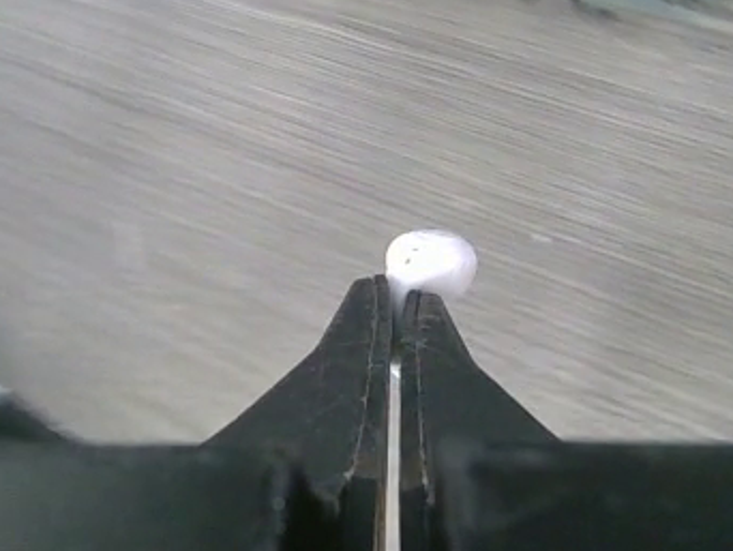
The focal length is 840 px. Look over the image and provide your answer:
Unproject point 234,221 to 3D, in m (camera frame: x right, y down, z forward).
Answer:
(-0.058, -0.024, 0.375)

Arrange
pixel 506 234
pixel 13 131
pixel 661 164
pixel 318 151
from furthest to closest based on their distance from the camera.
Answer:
pixel 13 131 → pixel 318 151 → pixel 506 234 → pixel 661 164

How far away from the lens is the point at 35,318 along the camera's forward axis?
430 millimetres

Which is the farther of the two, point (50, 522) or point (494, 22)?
point (494, 22)

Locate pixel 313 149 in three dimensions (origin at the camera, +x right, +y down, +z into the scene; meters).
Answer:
(-0.022, -0.054, 0.356)

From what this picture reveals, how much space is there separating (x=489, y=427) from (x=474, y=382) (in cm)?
1.5

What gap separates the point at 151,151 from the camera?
396mm

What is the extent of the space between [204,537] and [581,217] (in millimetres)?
287

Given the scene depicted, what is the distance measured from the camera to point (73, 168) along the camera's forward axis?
41.8cm

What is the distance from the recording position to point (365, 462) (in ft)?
0.252

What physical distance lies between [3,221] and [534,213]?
28.1 centimetres

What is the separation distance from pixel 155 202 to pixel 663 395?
23.9 cm

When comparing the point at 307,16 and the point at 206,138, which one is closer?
the point at 307,16

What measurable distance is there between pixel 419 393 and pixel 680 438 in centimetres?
23.6

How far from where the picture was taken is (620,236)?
0.299 m

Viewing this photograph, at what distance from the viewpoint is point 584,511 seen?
3.3cm

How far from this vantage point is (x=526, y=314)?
316 mm

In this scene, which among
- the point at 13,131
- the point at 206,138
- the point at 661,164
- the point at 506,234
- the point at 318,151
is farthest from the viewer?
the point at 13,131

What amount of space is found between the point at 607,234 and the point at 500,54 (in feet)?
0.266

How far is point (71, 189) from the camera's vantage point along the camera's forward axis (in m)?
0.419

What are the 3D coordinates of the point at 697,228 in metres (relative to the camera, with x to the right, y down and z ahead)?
(0.116, -0.016, 0.287)

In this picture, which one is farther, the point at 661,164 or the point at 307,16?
the point at 307,16

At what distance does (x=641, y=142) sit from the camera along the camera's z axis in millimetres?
295
